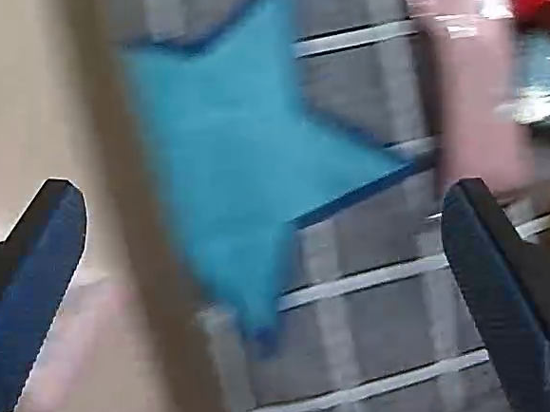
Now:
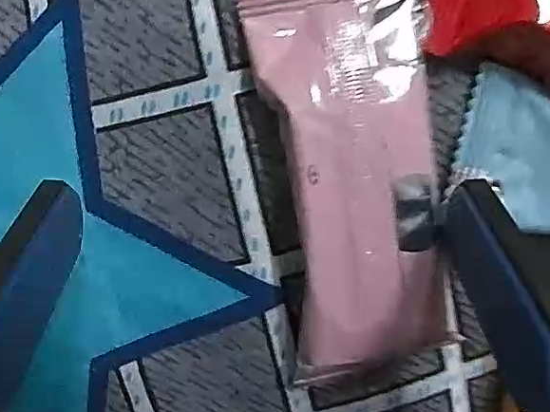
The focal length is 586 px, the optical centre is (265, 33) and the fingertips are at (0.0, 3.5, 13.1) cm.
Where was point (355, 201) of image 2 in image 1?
[470, 103]
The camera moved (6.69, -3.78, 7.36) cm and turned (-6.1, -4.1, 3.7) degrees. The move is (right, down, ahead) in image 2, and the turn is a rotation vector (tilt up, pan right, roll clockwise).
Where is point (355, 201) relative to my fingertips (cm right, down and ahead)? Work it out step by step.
Same point in image 1: (470, 103)
Lens distortion: small
Without the rotation = (470, 103) rotated by (6.1, 4.1, -3.7) degrees = (519, 26)
Disparity in y = 26 − 201 = -175 px
Pixels from centre = 26 − 33 = -7 px
Depth = (focal length × move down − pixels from centre × move ahead) ÷ disparity = (586 × (-3.78) − (-7) × 7.36) ÷ (-175) = (-2215.08 − (-51.52)) ÷ (-175) = -2163.56 ÷ (-175) = 12.4 cm
Right of the camera ≈ 2.0 cm
Down from the camera ≈ 3.7 cm
From the fingertips = (right, down, depth) − fingertips = (2.0, 3.7, 12.4) − (0.0, 3.5, 13.1) = (2.0, 0.2, -0.7) cm
Is that point where the fingertips would close? yes
